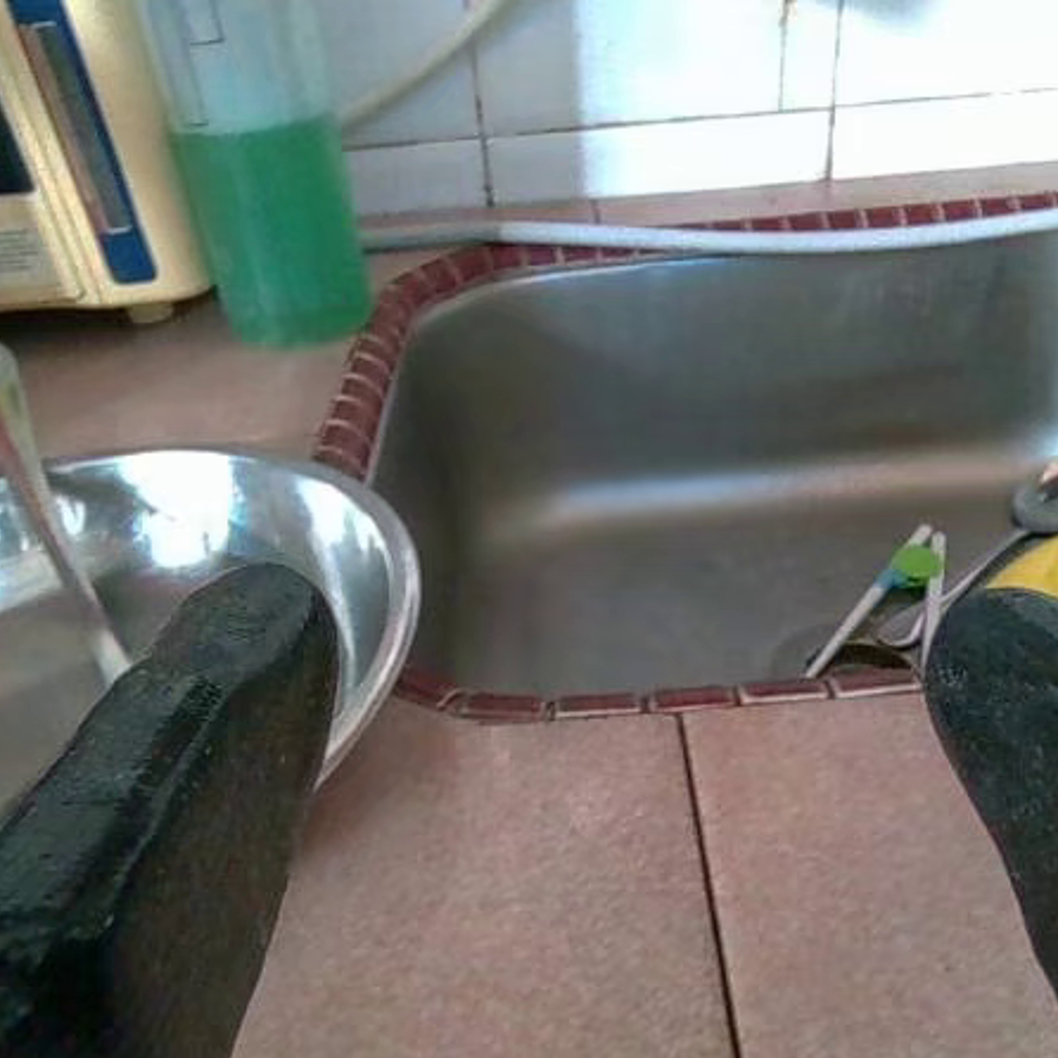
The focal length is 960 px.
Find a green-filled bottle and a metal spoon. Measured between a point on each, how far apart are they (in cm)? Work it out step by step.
Green-filled bottle: at (240, 60), depth: about 31.5 cm
Metal spoon: at (1047, 504), depth: about 48.4 cm
Gap in the image plane: about 37.5 cm
Depth gap = 48.4 - 31.5 = 16.9 cm
Total distance = sqrt(gap in the image plane^2 + depth gap^2) = sqrt(37.5^2 + 16.9^2) = 41.1 cm
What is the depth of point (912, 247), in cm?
45.3
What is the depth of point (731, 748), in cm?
18.4
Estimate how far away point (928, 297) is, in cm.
46.8
